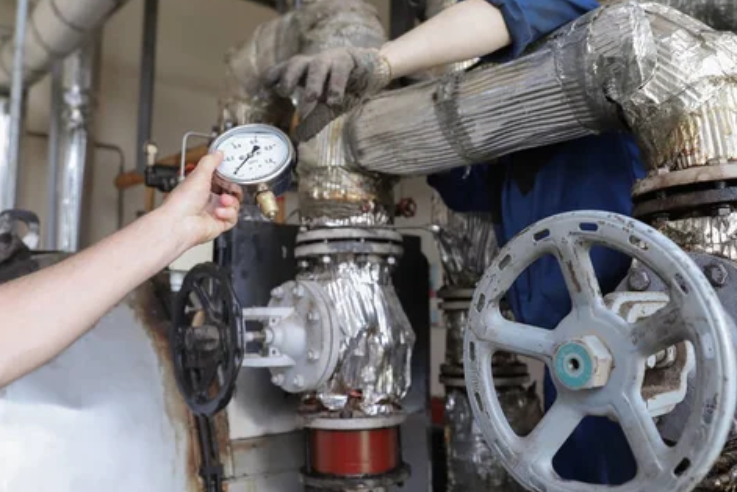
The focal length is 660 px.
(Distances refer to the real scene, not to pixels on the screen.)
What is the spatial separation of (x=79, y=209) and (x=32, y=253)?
1.22 metres

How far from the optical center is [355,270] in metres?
1.10

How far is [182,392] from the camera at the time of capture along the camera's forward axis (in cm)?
100

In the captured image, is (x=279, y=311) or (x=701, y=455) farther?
(x=279, y=311)

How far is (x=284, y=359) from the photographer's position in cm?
103

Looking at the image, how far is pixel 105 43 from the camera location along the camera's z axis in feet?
9.39

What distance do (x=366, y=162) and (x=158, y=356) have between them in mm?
456

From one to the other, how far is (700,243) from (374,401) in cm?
58

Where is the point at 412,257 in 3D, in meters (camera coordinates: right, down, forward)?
(0.09, 0.02, 1.37)

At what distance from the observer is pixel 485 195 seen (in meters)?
1.23

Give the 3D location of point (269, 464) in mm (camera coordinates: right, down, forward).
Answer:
(-170, 378, 1162)

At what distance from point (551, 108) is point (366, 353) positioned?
1.57ft

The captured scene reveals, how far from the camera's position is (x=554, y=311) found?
39.0 inches

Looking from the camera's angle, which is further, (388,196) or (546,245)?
(388,196)

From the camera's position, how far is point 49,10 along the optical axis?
207 centimetres

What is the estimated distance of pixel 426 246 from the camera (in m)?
2.49

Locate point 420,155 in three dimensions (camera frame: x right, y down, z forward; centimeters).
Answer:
(8, -13, 98)

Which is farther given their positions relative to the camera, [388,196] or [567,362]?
[388,196]

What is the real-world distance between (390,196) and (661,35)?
22.6 inches

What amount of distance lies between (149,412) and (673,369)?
0.76 m

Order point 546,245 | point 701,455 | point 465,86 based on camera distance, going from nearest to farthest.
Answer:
point 701,455, point 546,245, point 465,86

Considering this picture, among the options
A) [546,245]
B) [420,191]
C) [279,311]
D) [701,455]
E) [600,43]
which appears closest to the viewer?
[701,455]

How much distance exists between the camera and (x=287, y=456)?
1.19 metres
